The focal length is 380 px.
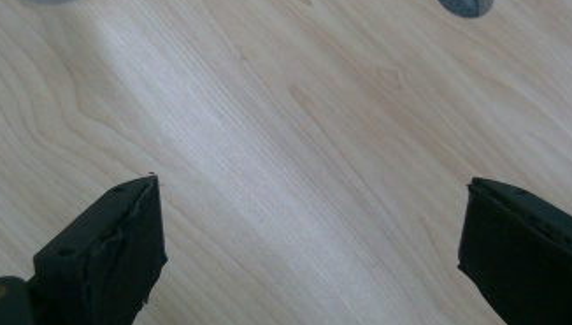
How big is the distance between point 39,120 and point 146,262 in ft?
0.568

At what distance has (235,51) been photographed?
0.245 meters

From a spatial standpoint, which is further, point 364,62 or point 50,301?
point 364,62

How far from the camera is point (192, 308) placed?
8.06 inches

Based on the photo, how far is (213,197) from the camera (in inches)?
8.69

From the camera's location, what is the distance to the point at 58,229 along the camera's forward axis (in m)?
0.203

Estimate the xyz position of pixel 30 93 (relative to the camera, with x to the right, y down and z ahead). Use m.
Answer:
(-0.148, -0.040, 0.217)

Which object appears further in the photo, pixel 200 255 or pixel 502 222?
pixel 200 255

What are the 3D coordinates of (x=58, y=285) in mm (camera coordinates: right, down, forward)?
(-37, 20, 61)

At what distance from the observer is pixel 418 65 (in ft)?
0.869

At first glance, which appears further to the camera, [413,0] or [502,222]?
[413,0]

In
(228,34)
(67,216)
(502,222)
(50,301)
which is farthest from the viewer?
(228,34)

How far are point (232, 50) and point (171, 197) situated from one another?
0.331ft

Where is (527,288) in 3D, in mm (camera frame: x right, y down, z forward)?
(48, 25, 77)

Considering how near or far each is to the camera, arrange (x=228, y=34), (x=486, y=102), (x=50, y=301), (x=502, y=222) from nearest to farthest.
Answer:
1. (x=50, y=301)
2. (x=502, y=222)
3. (x=228, y=34)
4. (x=486, y=102)

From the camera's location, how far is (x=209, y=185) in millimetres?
222

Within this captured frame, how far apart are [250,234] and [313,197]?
1.73 inches

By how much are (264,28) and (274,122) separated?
0.064 metres

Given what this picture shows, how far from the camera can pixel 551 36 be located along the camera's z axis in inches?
11.40

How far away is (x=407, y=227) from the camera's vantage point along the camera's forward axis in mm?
237

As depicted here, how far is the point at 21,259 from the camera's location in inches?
7.72

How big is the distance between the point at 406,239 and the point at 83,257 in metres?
0.205

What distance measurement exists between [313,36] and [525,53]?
15.9cm
